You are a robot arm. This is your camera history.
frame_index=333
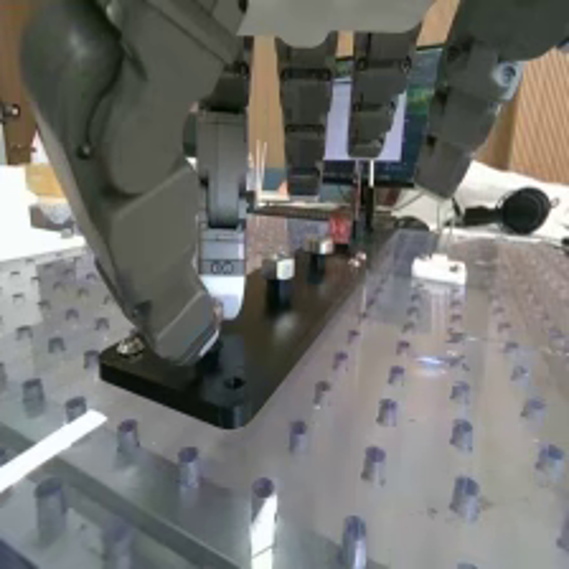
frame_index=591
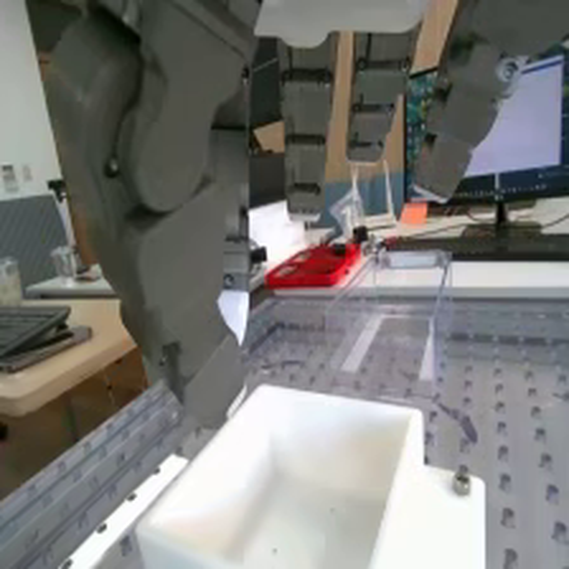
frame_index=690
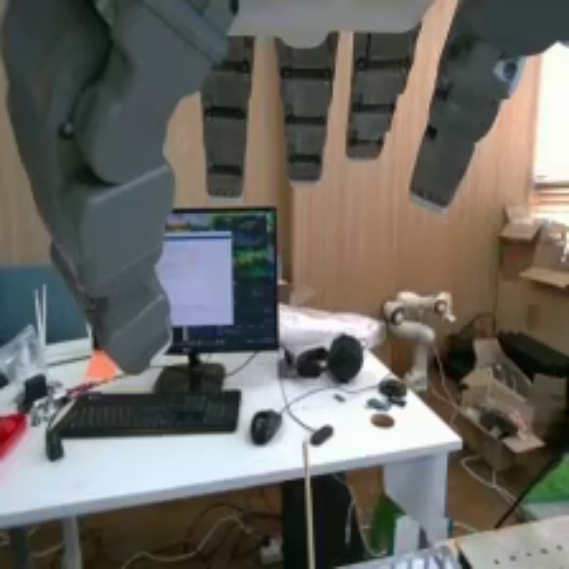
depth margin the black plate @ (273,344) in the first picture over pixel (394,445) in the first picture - 4.4 cm
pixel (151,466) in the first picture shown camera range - 9.8 cm
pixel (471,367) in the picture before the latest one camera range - 33.7 cm
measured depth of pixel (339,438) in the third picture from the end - 11.1 cm
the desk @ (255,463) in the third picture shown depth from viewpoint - 73.6 cm
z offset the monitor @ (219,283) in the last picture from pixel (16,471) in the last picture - 31.2 cm
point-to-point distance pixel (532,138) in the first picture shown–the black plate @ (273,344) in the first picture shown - 267.1 cm
